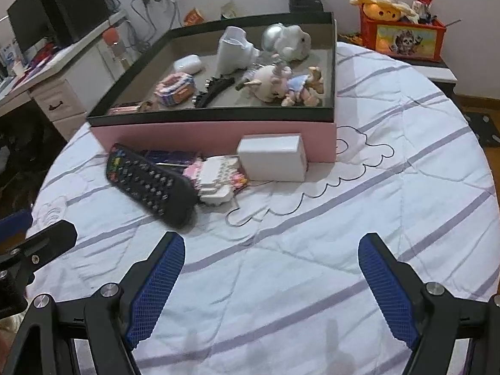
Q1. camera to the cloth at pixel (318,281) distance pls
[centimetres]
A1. It's 16.4 cm away.

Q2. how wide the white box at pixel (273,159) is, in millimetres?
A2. Looks like 54 mm.

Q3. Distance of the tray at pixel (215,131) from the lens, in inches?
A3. Around 8.9 in.

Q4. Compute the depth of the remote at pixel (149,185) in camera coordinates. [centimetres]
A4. That's 22.0 cm.

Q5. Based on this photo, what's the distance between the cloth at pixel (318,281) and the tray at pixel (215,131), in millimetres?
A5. Approximately 148 mm.

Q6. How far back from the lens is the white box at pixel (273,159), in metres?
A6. About 0.204 m.

